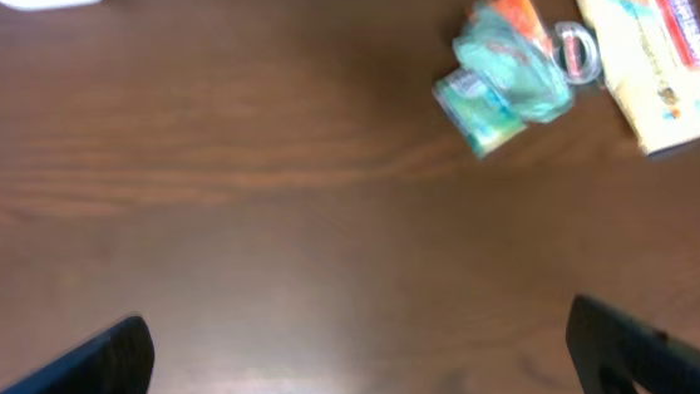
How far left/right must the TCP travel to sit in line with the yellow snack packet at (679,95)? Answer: right by 0.303 meters
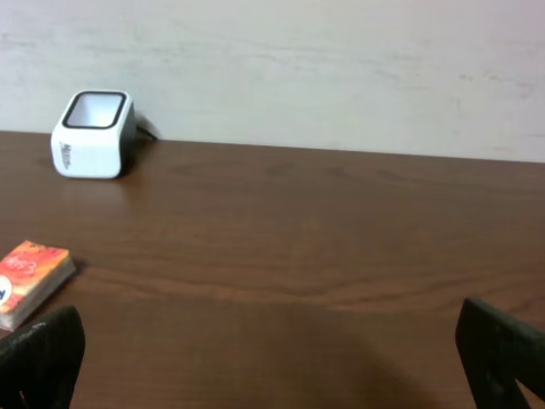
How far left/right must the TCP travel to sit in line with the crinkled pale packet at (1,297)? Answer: left by 0.198 meters
